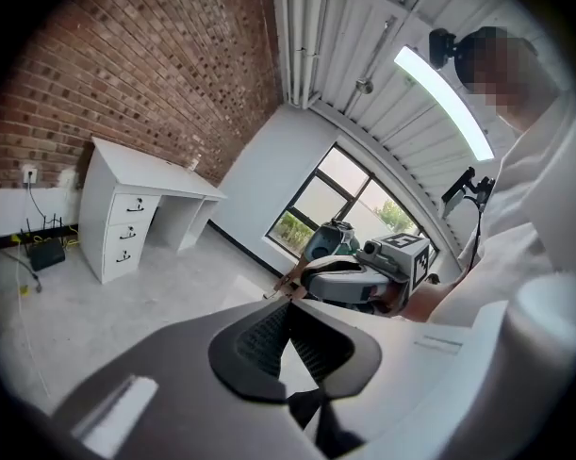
[request] which of the spot at (x=171, y=138) and the spot at (x=251, y=119) does the camera see from farther away
Answer in a sentence.
[reply] The spot at (x=251, y=119) is farther.
[request] Judging from the image, how far is the spot at (x=265, y=180) from the spot at (x=391, y=195)? Round it. Tell me briefly.
[reply] Approximately 2.6 m.
[request] Camera distance of the spot at (x=391, y=195)? Round it. Answer in a sentence.
[reply] Its depth is about 2.6 m.
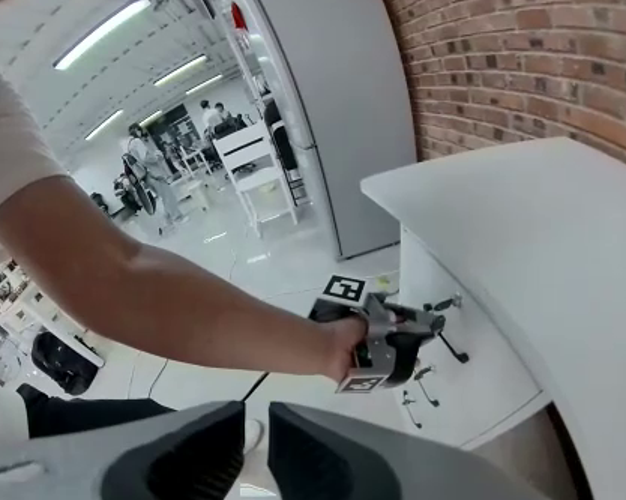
[request] which of the spot at (x=445, y=134) and the spot at (x=75, y=159) does the camera see from farther away
Answer in a sentence.
[reply] The spot at (x=75, y=159) is farther.
[request] Judging from the image, how far is the spot at (x=445, y=134) from the spot at (x=110, y=176)? Round it. Tell me briefly.
[reply] Approximately 6.0 m.
[request] Camera distance of the spot at (x=439, y=173)? Round it. Answer in a sentence.
[reply] Its depth is about 0.4 m.
